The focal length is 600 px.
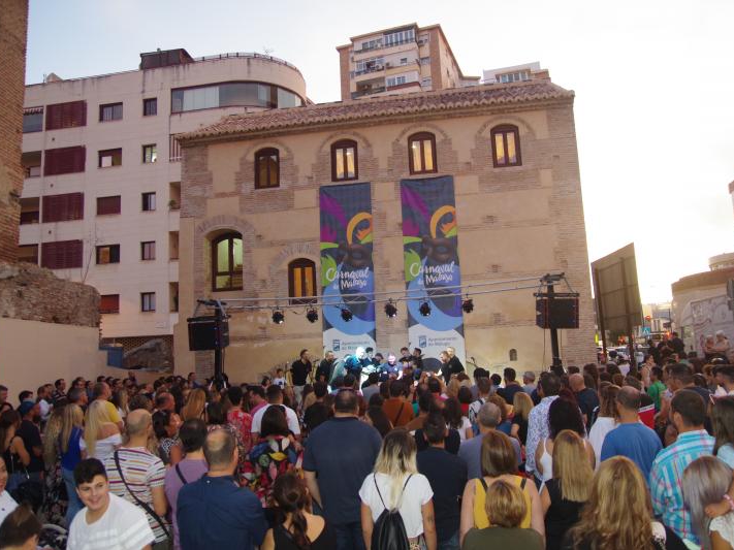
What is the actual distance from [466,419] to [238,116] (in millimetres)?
18254

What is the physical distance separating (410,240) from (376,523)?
622 inches

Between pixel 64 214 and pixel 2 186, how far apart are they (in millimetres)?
20297

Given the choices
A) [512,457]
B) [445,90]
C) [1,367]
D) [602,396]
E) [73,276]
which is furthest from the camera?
[73,276]

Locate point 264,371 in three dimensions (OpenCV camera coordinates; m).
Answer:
(-3.40, 3.23, 19.89)

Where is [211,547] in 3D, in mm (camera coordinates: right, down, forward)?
(-925, 1617, 3545)

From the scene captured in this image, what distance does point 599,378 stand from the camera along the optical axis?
30.4ft

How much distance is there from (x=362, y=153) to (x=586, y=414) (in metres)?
14.3

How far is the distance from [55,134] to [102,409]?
3326 centimetres

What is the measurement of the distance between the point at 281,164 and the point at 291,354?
259 inches

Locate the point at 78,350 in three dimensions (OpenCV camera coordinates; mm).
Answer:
(-8139, 2129, 16895)

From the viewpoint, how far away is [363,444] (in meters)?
4.85

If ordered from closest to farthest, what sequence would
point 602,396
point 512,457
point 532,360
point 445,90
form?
point 512,457 → point 602,396 → point 532,360 → point 445,90

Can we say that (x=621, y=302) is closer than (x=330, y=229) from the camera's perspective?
Yes

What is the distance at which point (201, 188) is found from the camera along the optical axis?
21.2 meters

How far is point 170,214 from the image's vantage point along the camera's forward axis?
3169 centimetres

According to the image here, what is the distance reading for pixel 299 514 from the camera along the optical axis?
11.3 feet

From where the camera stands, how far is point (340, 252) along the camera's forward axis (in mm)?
19832

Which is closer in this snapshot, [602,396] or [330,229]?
[602,396]

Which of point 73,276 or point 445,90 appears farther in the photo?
point 73,276

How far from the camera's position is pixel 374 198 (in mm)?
20030

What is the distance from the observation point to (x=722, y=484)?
3035 millimetres

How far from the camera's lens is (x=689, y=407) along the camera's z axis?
4.26 m
